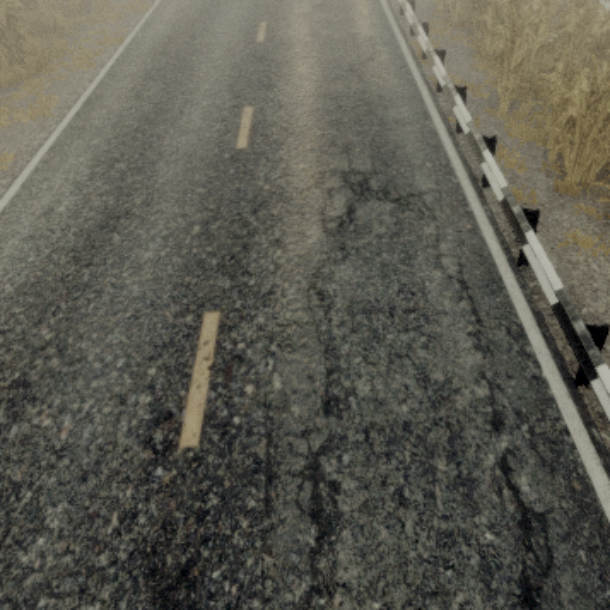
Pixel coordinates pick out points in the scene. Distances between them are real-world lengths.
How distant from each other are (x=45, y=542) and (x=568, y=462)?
4.45 m

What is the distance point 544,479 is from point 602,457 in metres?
0.65

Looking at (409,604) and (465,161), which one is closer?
(409,604)

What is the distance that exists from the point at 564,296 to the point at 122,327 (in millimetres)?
4824

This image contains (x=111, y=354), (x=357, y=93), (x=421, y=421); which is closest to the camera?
(x=421, y=421)

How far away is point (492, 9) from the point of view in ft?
39.3

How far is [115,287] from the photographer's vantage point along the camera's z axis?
7043 mm

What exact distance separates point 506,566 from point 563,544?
0.52 metres

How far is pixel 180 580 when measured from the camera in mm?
4405

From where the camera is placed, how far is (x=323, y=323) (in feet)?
20.5

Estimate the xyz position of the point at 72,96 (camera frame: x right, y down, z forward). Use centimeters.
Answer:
(-508, -468, 1247)

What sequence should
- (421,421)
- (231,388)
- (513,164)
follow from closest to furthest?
1. (421,421)
2. (231,388)
3. (513,164)

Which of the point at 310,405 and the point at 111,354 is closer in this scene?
the point at 310,405

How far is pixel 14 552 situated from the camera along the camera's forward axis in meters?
4.74

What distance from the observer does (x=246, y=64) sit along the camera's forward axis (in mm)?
12603

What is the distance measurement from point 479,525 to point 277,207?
5163mm

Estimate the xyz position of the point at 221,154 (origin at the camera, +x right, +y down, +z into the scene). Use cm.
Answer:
(-138, -260, 939)

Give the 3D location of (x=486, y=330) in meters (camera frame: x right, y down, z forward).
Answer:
(2.07, 0.28, 6.02)

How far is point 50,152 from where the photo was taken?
1016 centimetres

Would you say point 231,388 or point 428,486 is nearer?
point 428,486

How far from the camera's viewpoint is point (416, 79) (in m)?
11.6

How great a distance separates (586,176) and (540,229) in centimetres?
157

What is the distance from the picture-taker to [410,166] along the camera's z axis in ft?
28.8
